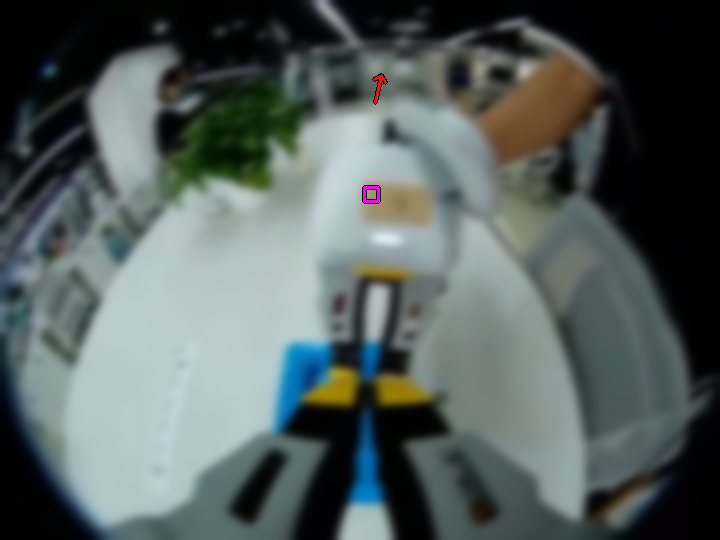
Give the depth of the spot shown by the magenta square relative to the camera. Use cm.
The spot shown by the magenta square sits about 8.6 cm away.
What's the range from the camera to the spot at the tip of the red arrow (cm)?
The camera is 449.9 cm from the spot at the tip of the red arrow.
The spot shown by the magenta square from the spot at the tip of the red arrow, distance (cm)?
Estimated: 662.0 cm.
